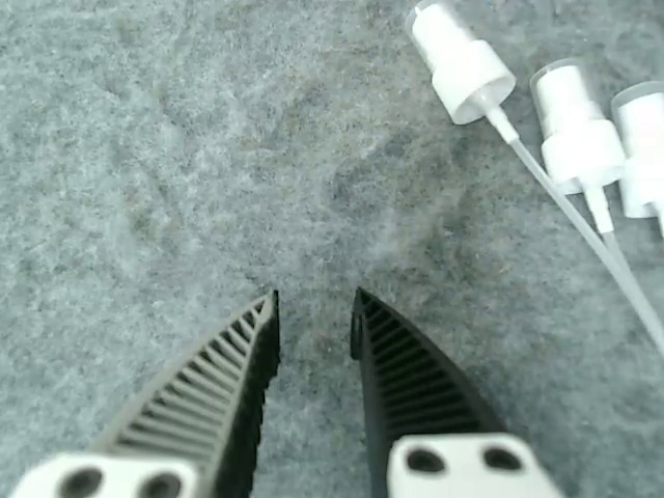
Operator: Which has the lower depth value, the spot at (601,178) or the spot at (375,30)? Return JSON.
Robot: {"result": "spot at (601,178)"}
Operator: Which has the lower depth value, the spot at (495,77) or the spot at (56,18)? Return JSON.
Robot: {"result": "spot at (495,77)"}
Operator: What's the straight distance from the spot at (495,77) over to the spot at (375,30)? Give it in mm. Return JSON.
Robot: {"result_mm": 48}
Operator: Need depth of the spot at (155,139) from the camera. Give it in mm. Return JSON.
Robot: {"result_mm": 159}
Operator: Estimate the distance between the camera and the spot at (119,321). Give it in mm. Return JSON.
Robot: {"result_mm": 146}
